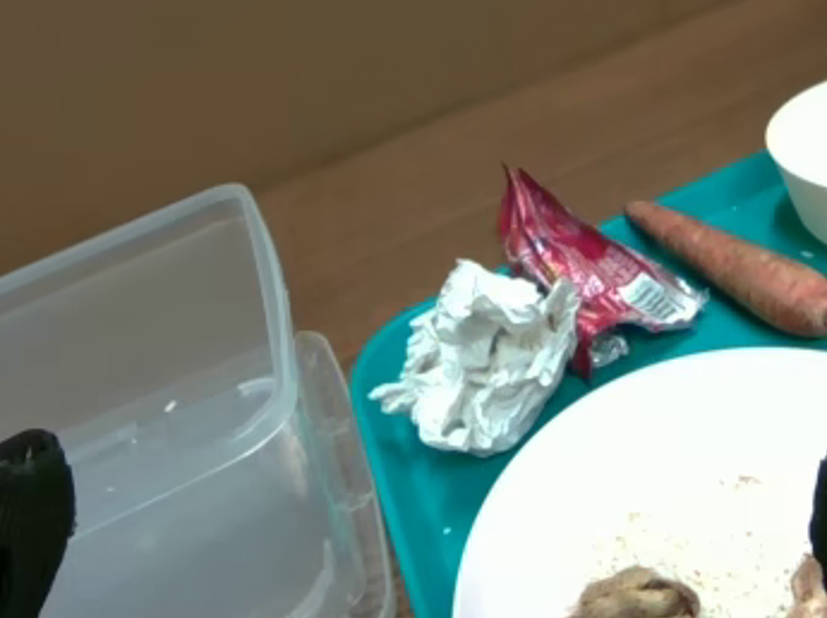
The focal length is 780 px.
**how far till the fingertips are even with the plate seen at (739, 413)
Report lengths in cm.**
15 centimetres

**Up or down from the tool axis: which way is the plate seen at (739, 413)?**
down

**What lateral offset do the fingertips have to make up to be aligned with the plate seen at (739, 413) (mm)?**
107 millimetres to the right

